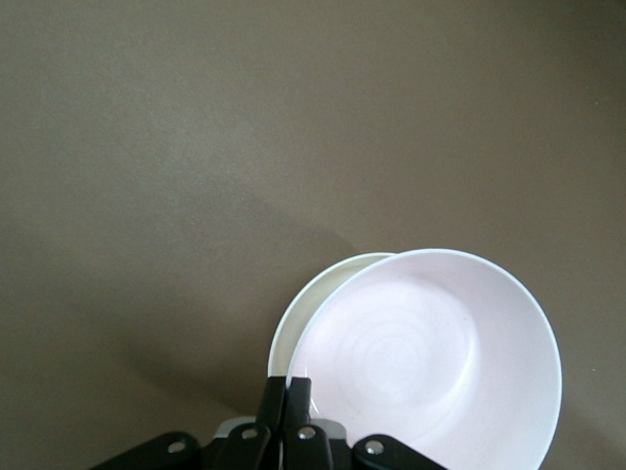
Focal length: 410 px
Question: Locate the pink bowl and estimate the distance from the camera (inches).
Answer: (427, 369), 8.3 inches

